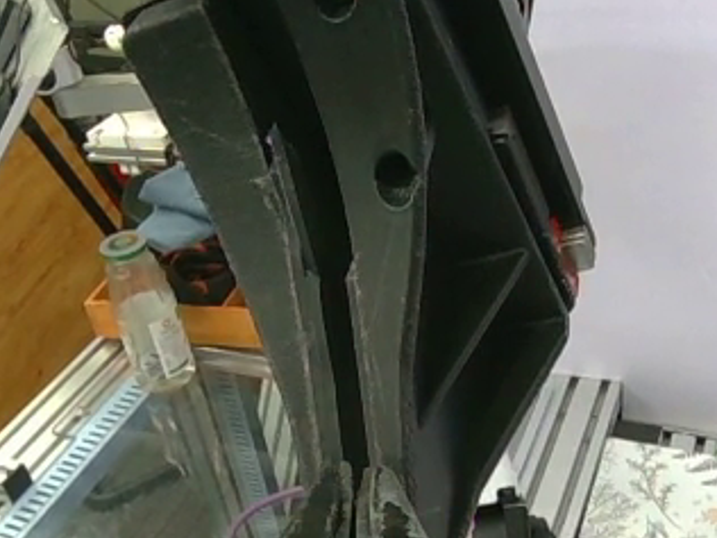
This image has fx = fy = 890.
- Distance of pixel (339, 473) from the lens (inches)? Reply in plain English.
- The camera sees pixel (339, 473) at a depth of 5.4 inches.
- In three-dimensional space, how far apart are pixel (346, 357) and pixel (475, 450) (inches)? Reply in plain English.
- The straight-line distance between pixel (346, 357) and pixel (475, 450) is 1.5 inches.
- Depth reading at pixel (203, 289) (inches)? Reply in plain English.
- The scene depth at pixel (203, 289) is 38.7 inches.
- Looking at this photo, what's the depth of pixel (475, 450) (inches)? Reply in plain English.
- From where the picture was taken, pixel (475, 450) is about 7.3 inches away.
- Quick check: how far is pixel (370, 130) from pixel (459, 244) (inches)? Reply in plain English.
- A string stretched from pixel (370, 130) to pixel (459, 244) would measure 1.6 inches.
